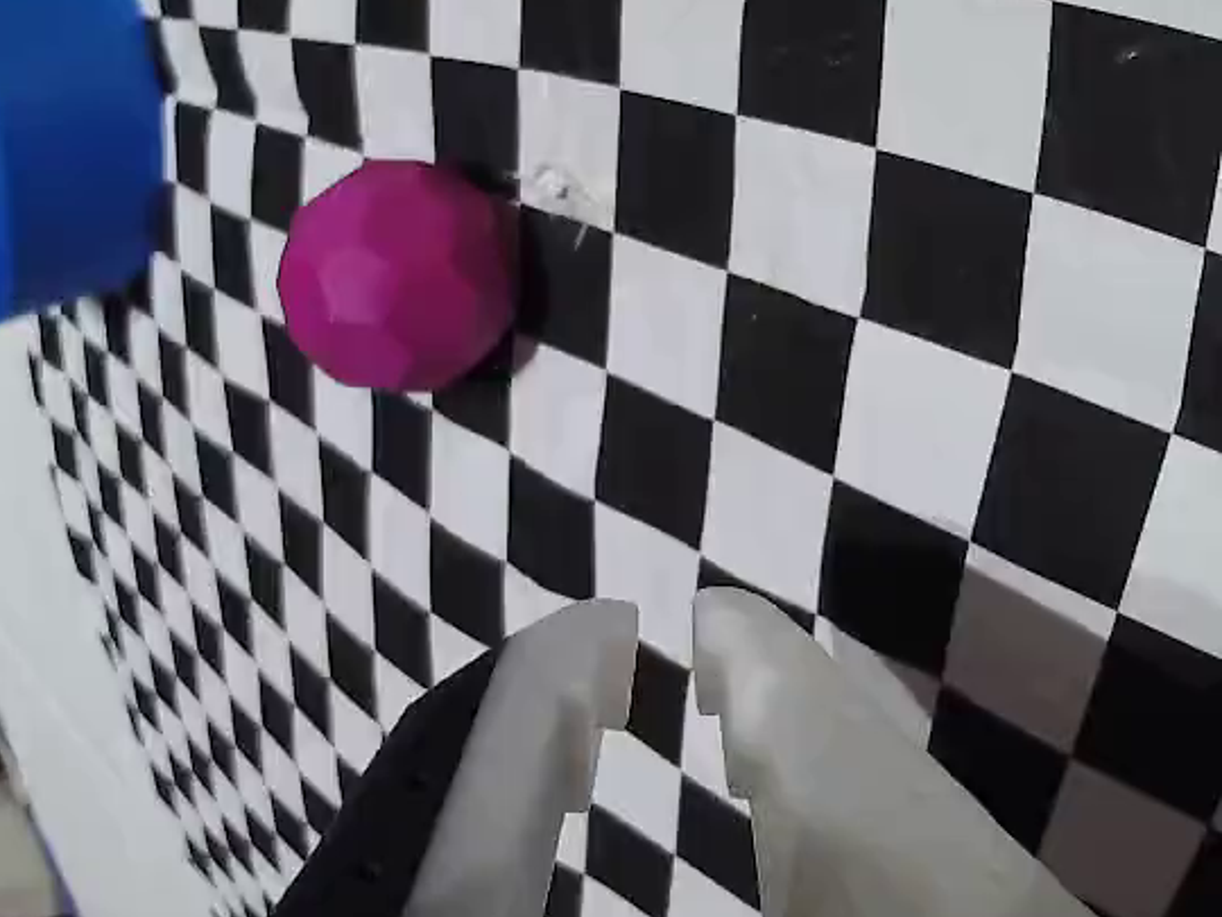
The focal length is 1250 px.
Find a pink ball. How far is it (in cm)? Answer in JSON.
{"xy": [394, 281], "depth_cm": 16.0}
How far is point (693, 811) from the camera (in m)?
0.189
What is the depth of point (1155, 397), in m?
0.113
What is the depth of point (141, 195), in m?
0.267
